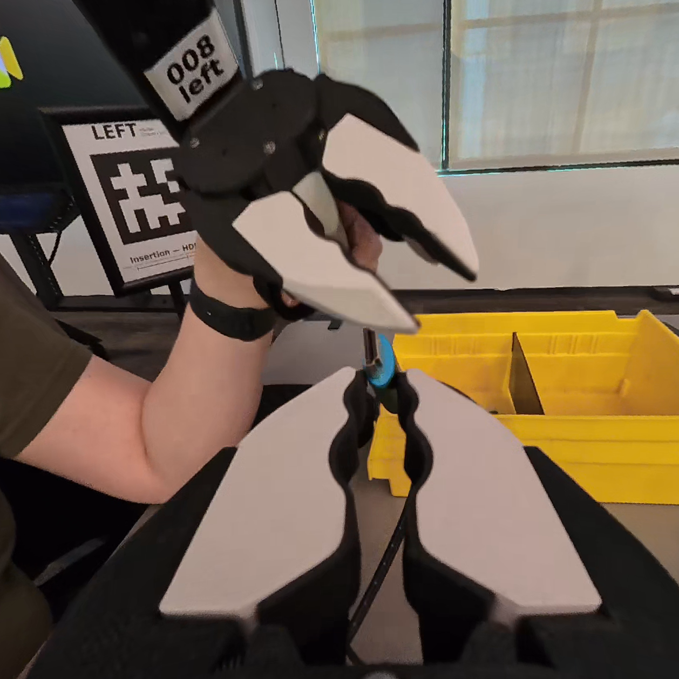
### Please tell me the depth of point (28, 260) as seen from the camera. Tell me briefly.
Roughly 1855 millimetres from the viewpoint.

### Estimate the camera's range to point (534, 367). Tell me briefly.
Roughly 504 millimetres.

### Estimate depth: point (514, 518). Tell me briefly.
Approximately 71 millimetres.

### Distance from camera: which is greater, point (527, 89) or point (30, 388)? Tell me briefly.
That's point (527, 89).

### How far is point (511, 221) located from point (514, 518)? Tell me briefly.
Roughly 2951 millimetres.

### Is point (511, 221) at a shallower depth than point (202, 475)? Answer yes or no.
no

